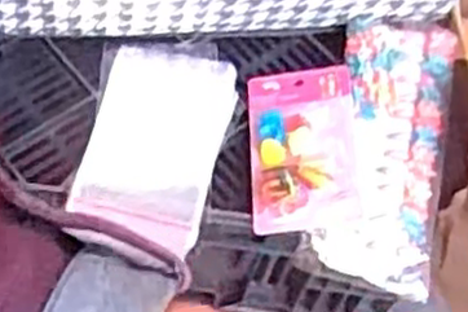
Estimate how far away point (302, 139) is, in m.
0.677
